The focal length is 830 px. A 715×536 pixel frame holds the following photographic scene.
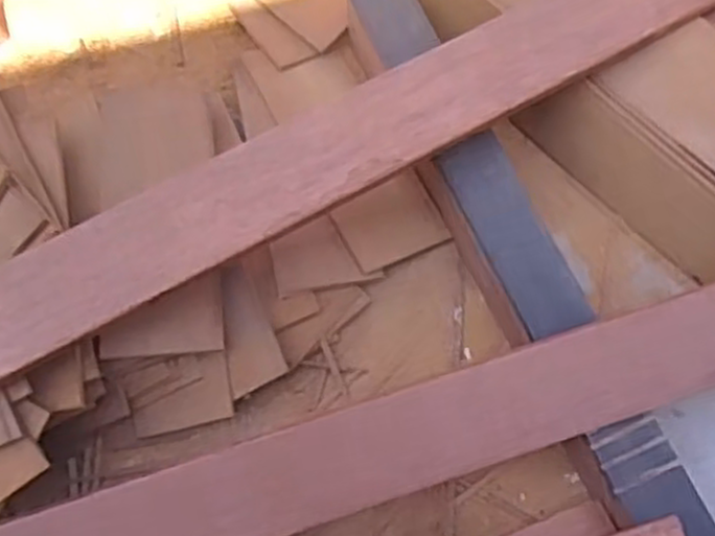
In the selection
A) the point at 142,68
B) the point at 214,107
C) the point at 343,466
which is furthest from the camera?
the point at 142,68

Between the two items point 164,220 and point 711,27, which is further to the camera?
point 711,27

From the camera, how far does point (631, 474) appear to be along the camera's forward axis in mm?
521

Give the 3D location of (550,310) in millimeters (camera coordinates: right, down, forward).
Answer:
(130, 29, 556)

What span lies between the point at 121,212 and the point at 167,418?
0.16m

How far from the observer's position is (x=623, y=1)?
1.939 ft

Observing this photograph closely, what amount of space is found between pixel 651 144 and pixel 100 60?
1.469 ft

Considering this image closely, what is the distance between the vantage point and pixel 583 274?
0.63 meters

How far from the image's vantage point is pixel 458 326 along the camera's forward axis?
624 mm

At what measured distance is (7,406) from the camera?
499 mm

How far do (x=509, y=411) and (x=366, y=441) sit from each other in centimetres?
9.1

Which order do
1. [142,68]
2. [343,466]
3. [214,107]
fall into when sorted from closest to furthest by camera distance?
1. [343,466]
2. [214,107]
3. [142,68]

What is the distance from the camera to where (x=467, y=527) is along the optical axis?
0.57 metres

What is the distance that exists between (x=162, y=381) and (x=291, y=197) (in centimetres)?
16.3

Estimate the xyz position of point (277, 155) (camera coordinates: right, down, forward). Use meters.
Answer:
(-0.050, -0.071, 0.537)

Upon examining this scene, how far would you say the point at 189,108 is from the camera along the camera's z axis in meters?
0.63

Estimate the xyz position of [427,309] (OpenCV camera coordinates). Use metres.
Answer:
(0.053, 0.032, 0.627)

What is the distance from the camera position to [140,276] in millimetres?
501

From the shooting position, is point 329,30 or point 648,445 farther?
point 329,30

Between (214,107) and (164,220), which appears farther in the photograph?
(214,107)

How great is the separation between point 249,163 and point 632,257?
0.30 meters

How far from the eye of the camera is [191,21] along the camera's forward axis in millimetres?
723

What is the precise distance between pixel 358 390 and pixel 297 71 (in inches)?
10.30
